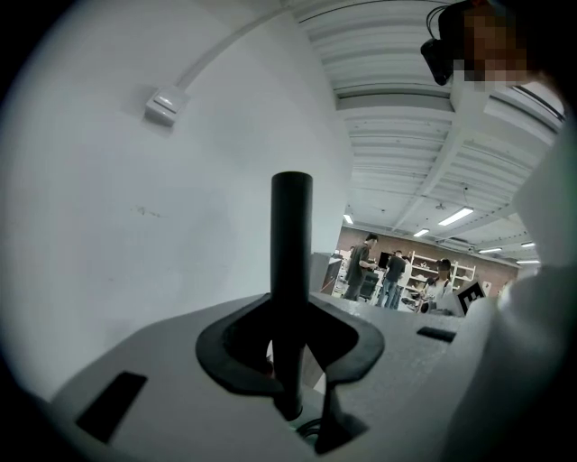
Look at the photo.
Camera distance of the spot at pixel 176,300? Measure in m. Tell me briefly.
The depth of the spot at pixel 176,300 is 0.34 m.

What's the extra depth of the spot at pixel 366,186 beyond the spot at pixel 399,188? Measure in m. Answer in a sentence.
From the camera, the spot at pixel 366,186 is more distant than the spot at pixel 399,188 by 0.51 m.

Let me know the depth of the spot at pixel 329,232. Measure in m. Answer in a sentence.
The distance between the camera and the spot at pixel 329,232 comes out to 1.47 m.

Pick the nearer of the spot at pixel 343,180 and the spot at pixel 385,252. Answer in a sentence.
Between the spot at pixel 343,180 and the spot at pixel 385,252, the one that comes first in depth is the spot at pixel 343,180.

Work out how far the spot at pixel 339,188 is from the camera's viewpoint. Measure in m. Tell me briefly.
The spot at pixel 339,188 sits 1.51 m from the camera.

